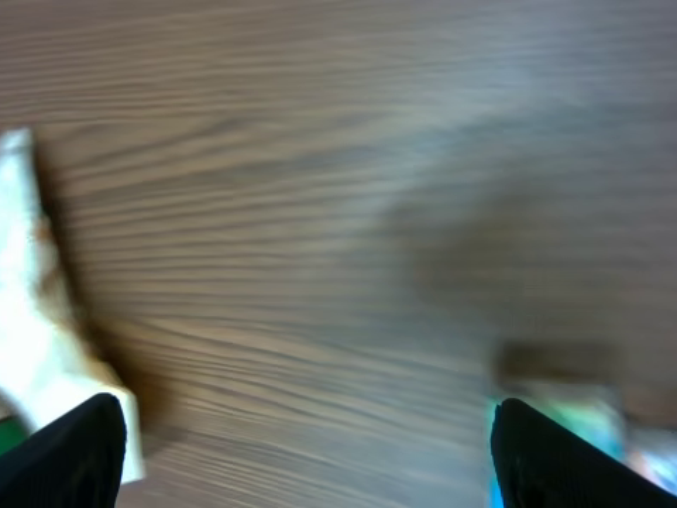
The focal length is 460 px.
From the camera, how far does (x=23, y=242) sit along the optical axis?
0.265 metres

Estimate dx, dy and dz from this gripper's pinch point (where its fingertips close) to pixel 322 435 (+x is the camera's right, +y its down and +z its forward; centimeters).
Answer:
(-0.5, 6.8, 16.5)

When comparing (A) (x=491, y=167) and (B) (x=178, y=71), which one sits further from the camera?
(B) (x=178, y=71)

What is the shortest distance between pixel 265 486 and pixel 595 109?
26.7 centimetres

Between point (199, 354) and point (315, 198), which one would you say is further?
point (199, 354)

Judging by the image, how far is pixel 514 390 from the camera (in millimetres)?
221

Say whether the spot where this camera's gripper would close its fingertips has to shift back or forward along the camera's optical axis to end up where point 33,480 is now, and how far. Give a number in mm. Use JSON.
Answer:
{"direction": "back", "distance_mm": 31}

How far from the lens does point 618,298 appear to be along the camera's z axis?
0.661 ft

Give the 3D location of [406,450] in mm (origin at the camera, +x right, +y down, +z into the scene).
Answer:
(36, 105, 246)

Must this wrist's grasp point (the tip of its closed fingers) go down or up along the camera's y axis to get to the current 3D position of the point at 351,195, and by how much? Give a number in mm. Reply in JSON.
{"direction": "up", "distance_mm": 64}

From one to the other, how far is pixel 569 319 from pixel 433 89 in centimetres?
12.0

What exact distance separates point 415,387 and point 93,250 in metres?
0.215

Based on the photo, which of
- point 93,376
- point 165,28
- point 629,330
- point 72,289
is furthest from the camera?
point 72,289

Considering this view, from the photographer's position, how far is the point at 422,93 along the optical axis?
0.690ft

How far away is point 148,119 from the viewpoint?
257 mm

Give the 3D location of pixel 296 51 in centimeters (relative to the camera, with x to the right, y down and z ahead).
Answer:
(-2.1, -10.0, 22.4)

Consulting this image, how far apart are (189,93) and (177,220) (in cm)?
7.2

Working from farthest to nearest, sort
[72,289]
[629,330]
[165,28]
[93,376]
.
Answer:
[72,289] → [93,376] → [165,28] → [629,330]

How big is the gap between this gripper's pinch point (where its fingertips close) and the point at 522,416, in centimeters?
3.9

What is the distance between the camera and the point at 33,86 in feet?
0.915

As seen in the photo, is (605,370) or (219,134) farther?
(219,134)

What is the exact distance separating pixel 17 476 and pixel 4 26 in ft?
1.063

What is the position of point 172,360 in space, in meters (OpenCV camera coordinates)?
(-0.104, 0.067, 0.283)

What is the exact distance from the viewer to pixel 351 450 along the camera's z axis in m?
0.255

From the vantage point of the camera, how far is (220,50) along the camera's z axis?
236 mm

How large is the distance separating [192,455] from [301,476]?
0.076 m

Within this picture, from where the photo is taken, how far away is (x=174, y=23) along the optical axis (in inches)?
9.49
